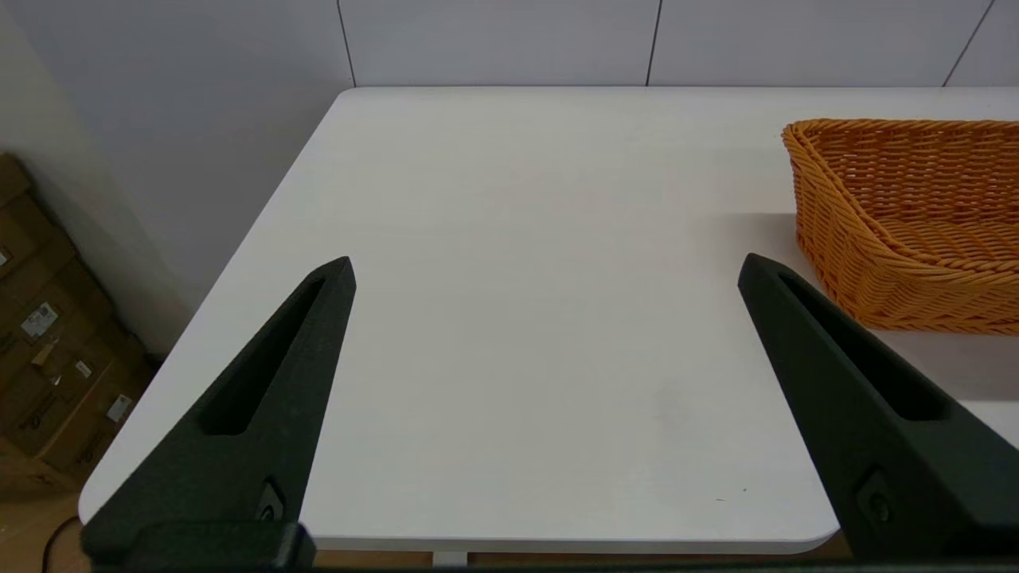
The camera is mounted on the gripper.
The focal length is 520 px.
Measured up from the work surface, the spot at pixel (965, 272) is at 8.5 centimetres.
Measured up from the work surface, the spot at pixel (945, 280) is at 8.1 centimetres.
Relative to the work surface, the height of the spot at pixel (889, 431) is 20.7 centimetres.
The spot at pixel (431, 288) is 0.0 centimetres above the work surface.
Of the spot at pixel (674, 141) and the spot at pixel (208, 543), the spot at pixel (208, 543) is higher.
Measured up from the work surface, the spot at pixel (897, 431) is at 20.8 centimetres.
